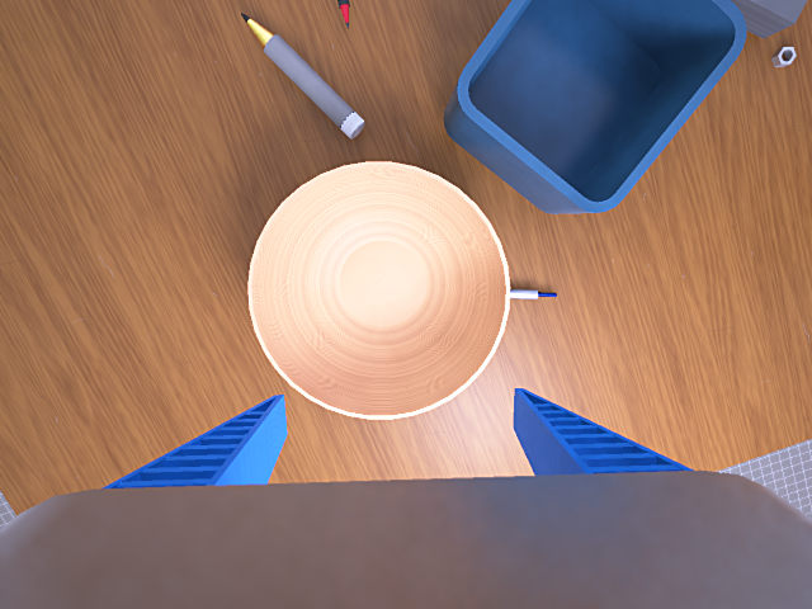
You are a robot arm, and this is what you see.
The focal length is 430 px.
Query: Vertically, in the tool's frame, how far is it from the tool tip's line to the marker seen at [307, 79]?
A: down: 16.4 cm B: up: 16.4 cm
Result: B
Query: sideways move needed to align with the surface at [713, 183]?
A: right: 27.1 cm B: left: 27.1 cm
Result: A
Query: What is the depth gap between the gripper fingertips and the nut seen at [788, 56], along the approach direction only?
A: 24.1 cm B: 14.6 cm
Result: A
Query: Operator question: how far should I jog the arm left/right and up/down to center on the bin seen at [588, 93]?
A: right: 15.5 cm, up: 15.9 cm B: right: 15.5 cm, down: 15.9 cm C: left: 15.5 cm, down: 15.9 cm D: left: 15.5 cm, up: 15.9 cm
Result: A
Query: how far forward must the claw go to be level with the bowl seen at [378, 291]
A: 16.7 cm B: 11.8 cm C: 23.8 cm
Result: C
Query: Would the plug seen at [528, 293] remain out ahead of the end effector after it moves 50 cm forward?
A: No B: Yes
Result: A
